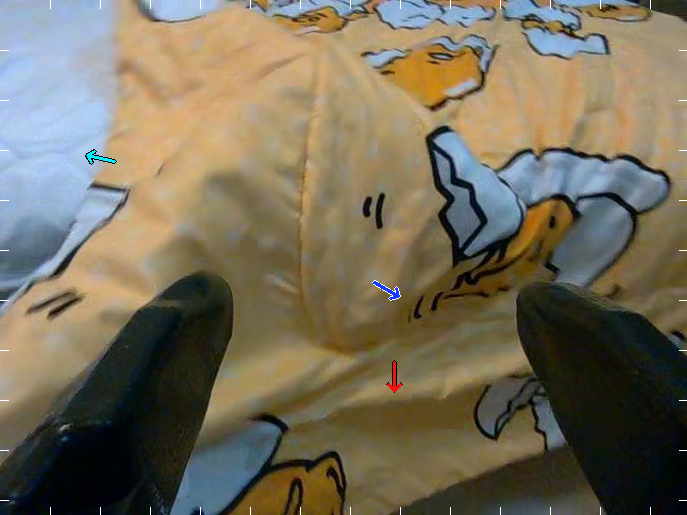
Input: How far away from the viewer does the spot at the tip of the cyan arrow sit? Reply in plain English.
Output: About 14.9 inches.
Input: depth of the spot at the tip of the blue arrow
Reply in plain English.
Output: The spot at the tip of the blue arrow sits about 13.8 inches away.
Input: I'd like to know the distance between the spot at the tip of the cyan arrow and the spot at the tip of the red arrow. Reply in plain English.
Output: It's about 13.5 inches.
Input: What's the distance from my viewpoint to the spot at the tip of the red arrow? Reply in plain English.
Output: 15.6 inches or so.
